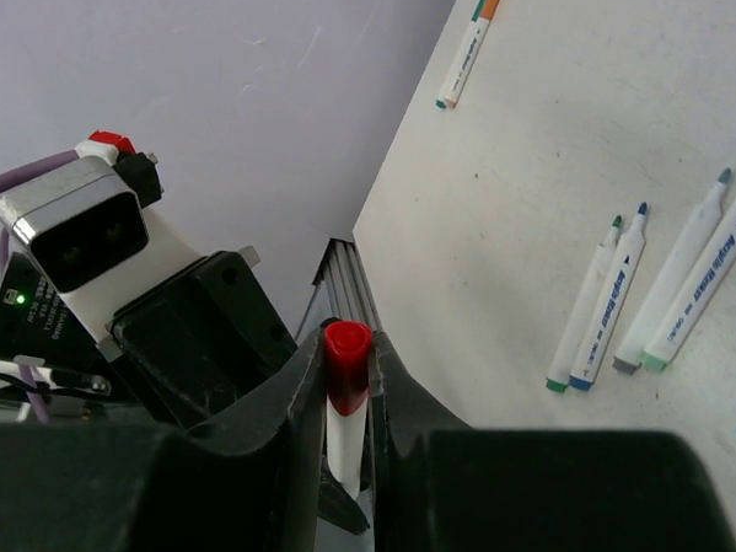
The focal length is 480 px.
When you look at this picture and think about how far things are from the camera, which would you say is nearer, the surface at (332, 201) or the surface at (286, 449)? The surface at (286, 449).
Is the surface at (619, 412) in front of the surface at (144, 69), as seen from the camera? True or false? True.
Estimate the true distance between the surface at (619, 412) and the surface at (332, 201). 58 cm.
how far between the surface at (275, 365) and the surface at (462, 130) 38 cm.
What's the range from the camera to the surface at (235, 134)? 69 cm.
Of the surface at (275, 365) and the surface at (462, 130), which lies nearer to the camera? The surface at (275, 365).
